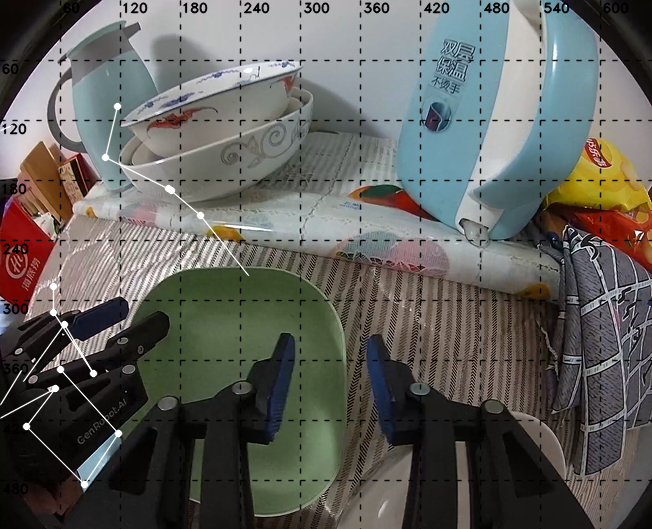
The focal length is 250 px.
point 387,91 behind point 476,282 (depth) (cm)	6.9
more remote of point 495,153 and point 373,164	point 373,164
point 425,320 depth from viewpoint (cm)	15.9
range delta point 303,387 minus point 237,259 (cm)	-5.0
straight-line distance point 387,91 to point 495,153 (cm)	18.7
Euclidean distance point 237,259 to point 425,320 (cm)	14.5
